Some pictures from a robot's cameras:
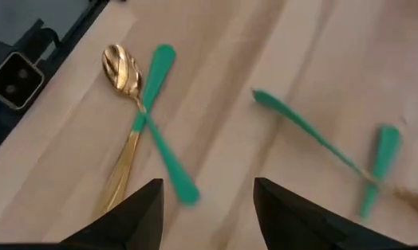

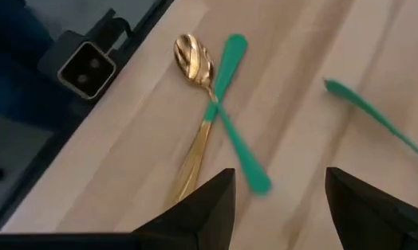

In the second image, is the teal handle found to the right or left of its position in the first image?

Right.

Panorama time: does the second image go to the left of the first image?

Yes.

